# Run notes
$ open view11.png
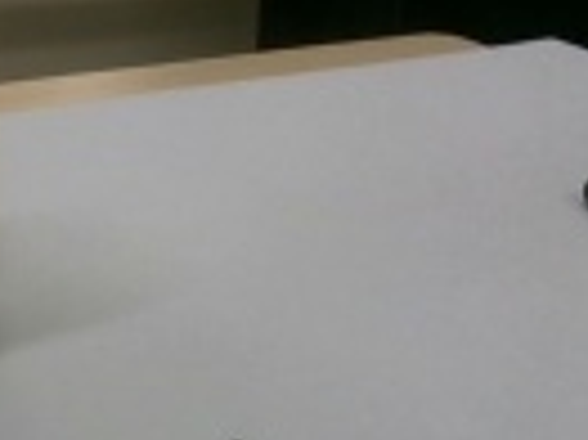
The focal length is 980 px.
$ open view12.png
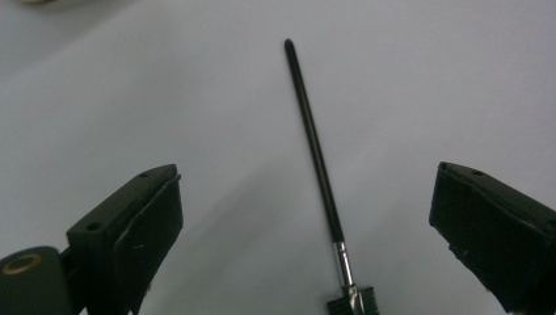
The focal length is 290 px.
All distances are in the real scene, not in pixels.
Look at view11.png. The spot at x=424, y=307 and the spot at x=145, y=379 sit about 4.6 in from each other.
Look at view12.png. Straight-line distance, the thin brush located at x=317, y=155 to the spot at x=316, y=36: 2.9 in.
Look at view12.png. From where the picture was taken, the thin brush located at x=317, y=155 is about 5.9 in away.
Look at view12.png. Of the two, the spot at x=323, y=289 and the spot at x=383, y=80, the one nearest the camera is the spot at x=323, y=289.
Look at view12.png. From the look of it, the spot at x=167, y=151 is 5.7 in from the camera.
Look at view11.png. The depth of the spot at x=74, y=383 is 11.5 in.
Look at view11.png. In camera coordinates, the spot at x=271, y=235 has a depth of 15.8 in.
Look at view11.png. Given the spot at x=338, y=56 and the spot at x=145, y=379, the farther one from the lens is the spot at x=338, y=56.
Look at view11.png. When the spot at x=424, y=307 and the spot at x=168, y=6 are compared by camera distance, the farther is the spot at x=168, y=6.
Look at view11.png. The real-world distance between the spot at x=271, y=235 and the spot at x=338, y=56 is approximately 14.1 in.
